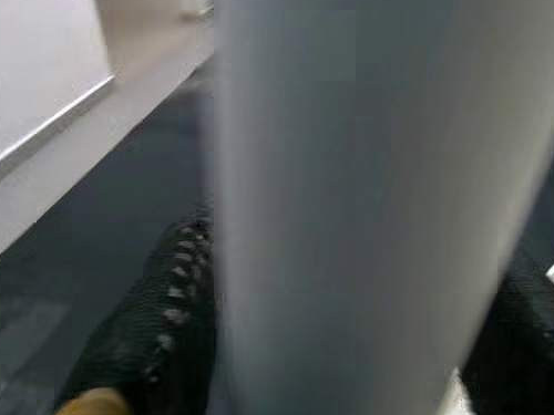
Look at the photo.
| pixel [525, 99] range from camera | 0.048 m |
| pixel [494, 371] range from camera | 0.063 m |
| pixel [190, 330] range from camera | 0.062 m |
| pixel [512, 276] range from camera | 0.065 m |
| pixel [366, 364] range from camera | 0.060 m |
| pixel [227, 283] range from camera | 0.064 m |
